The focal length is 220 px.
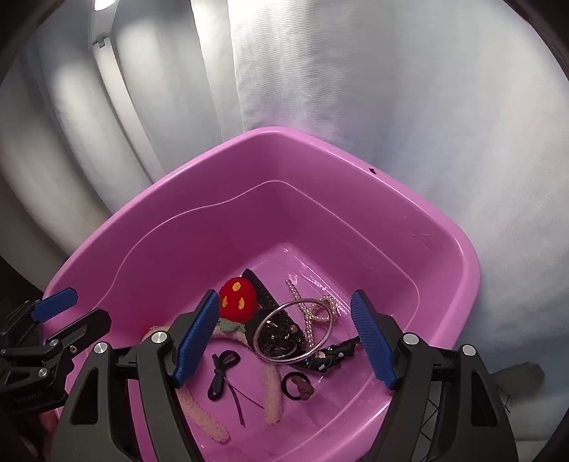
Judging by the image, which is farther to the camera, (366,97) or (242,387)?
(242,387)

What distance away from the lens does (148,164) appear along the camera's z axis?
1.029ft

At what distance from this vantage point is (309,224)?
0.866 ft

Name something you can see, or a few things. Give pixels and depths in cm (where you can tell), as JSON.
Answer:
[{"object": "black patterned bow", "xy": [330, 355], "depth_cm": 22.0}, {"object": "pink plastic basin", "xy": [199, 170], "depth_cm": 20.1}, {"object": "silver bangle", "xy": [294, 330]}]

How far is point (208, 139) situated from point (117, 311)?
0.329 metres

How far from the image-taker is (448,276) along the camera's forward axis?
0.376ft

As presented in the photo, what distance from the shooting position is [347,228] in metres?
0.211

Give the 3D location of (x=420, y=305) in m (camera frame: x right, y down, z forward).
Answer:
(0.111, 0.052, 0.150)

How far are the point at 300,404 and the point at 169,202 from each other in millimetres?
277

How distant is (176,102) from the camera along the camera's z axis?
10.72 inches

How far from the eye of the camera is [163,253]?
8.89 inches

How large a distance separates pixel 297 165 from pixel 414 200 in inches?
4.97

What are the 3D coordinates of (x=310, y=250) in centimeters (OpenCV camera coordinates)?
(3.4, 1.1, 30.1)

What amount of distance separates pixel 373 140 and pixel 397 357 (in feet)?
0.604

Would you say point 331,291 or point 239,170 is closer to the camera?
point 239,170

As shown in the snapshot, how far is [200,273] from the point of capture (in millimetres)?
280

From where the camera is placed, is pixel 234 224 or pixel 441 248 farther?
pixel 234 224

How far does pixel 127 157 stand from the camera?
0.288 m
